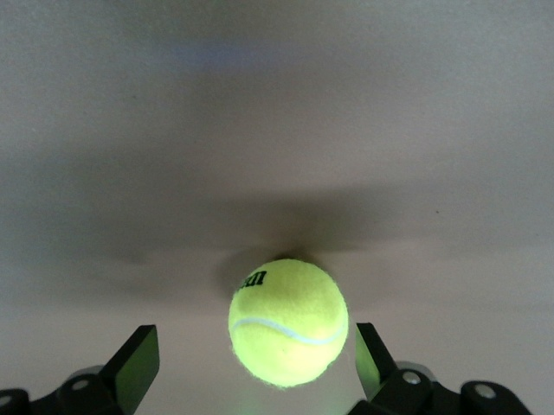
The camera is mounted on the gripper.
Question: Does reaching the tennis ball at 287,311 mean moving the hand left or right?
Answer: right

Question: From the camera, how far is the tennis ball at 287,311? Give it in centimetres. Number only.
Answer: 16.7

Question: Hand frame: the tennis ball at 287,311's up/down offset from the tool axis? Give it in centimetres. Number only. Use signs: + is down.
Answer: -0.8

